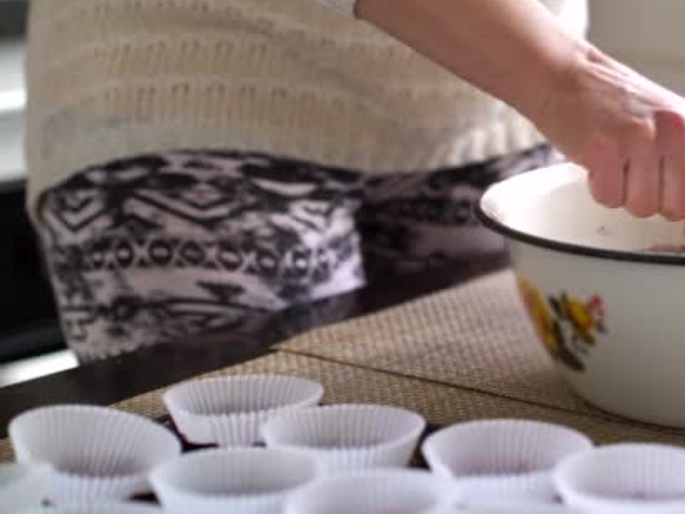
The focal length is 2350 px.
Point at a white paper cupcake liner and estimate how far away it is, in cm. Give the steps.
Location: (91, 451)
Edges: (12, 440), (178, 454)
Apparent span = sqrt((178 - 12)^2 + (454 - 440)^2) = 167 px
Actual span: about 7.8 cm
Depth = focal length * actual span / apparent span = 2350 * 7.8 / 167 = 109.8 cm
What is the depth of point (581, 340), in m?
1.228
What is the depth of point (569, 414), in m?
1.251
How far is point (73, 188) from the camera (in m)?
1.495
